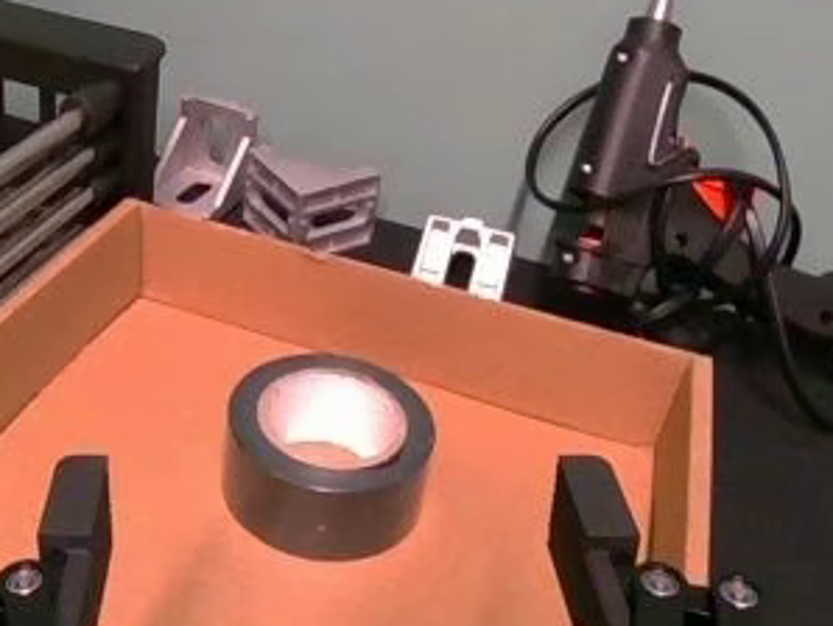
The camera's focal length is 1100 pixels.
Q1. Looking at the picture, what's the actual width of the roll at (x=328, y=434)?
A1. To fit around the roll at (x=328, y=434), the fingers should spread 5.5 cm.

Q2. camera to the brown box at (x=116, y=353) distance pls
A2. The camera depth at the brown box at (x=116, y=353) is 37.5 cm.

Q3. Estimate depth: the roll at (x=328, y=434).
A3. The roll at (x=328, y=434) has a depth from the camera of 33.9 cm.

